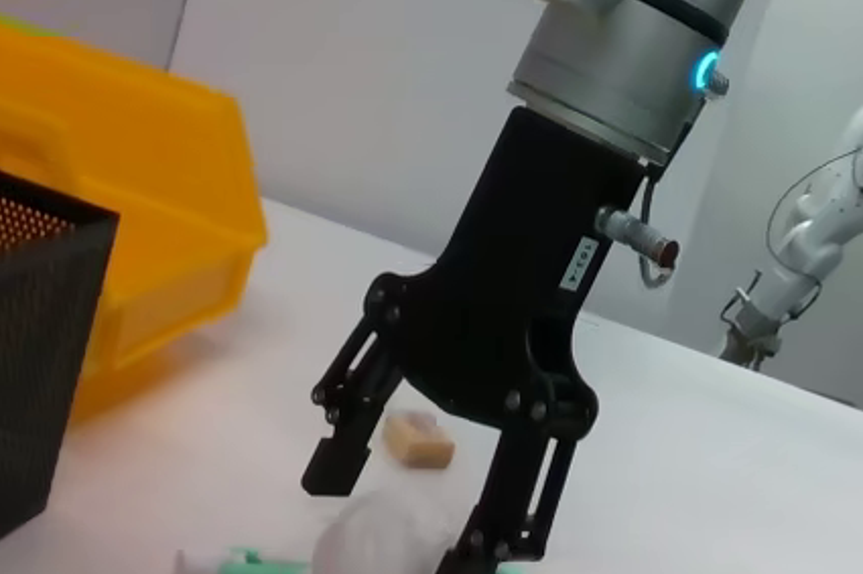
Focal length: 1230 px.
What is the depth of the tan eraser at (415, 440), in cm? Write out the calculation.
Actual span ≈ 3.0 cm
Edges: (382, 440), (449, 440)
Span in the image = 449 - 382 = 67 px
Distance from the camera = focal length * actual span / span in the image = 1230 * 3.0 / 67 = 55.1 cm
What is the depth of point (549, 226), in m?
0.39
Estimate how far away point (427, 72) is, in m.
0.89
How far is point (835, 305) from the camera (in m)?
2.65
